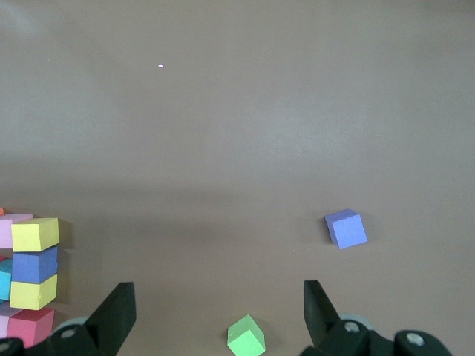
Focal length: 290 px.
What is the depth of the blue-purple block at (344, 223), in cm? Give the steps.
Physical size ≈ 7.3 cm
Endpoints: (341, 211), (351, 245)
Size in the image = √((351 - 341)² + (245 - 211)²) = 35 px
Depth = focal length × physical size / size in the image = 290 × 7.3 / 35 = 60.5 cm
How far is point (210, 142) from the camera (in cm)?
63.2
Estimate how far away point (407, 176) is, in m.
0.622
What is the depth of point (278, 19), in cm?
60.5
